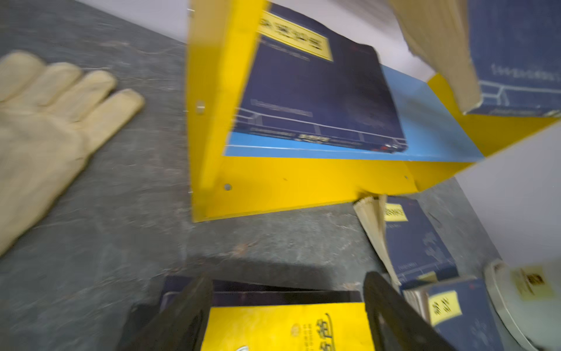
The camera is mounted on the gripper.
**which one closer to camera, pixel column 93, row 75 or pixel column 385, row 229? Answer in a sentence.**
Pixel column 93, row 75 and pixel column 385, row 229 differ in depth, and the closer of them is pixel column 93, row 75.

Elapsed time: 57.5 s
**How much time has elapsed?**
57.5 seconds have elapsed.

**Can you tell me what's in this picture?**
A gripper's dark fingers are over a dark and yellow item on a grey surface, near a yellow shelf with a blue board holding dark blue book-like items, with more of them to the right and a pale glove on the left.

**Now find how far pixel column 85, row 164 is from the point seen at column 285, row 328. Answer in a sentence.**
The distance from the point seen at column 285, row 328 to pixel column 85, row 164 is 25.8 centimeters.

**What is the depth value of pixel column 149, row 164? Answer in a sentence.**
The z-distance from the camera to pixel column 149, row 164 is 24.7 centimeters.

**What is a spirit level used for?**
It is used to check whether a surface is perfectly horizontal or vertical.

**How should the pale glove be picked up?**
Pinch a fold of its fabric and lift it gently, since it is soft and will flop.

